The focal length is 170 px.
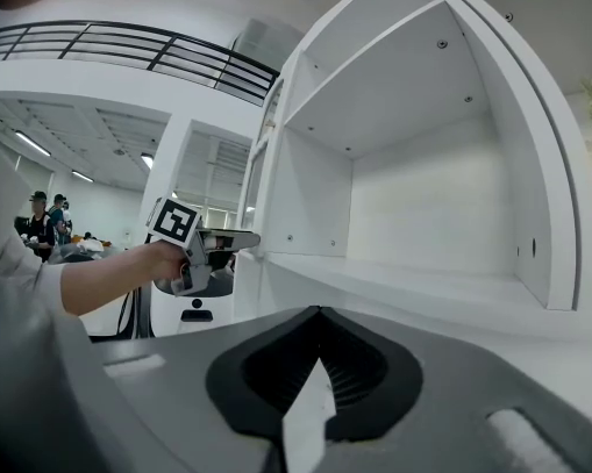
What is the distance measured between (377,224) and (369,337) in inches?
14.72

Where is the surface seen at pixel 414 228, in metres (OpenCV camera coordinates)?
(0.243, -0.014, 0.313)

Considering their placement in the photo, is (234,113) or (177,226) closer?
(177,226)

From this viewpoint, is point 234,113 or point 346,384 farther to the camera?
point 234,113

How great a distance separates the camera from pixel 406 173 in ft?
1.100

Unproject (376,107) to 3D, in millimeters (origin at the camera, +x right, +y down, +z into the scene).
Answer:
(150, -251, 268)

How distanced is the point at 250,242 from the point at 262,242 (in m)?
0.027

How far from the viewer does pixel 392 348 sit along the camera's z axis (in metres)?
0.062

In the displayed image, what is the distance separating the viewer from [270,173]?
0.370 m

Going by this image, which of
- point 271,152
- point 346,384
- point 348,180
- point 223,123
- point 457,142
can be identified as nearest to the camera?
point 346,384

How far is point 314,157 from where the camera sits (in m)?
0.418

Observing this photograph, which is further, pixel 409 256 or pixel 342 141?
pixel 342 141

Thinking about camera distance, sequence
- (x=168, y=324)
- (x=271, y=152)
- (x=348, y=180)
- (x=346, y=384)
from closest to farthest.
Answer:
1. (x=346, y=384)
2. (x=271, y=152)
3. (x=348, y=180)
4. (x=168, y=324)

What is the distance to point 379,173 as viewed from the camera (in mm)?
401

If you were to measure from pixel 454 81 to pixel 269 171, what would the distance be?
1.281ft

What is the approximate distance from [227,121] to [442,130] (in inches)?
74.15

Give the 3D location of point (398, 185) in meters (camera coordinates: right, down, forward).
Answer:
(0.234, -0.117, 0.353)

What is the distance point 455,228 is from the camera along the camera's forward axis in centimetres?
24.1

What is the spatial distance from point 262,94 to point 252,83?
0.670 feet

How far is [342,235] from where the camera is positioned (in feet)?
1.534

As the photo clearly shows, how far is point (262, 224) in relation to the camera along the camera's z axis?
36.5cm

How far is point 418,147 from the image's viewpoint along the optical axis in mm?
307

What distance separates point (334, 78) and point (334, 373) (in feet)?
1.222
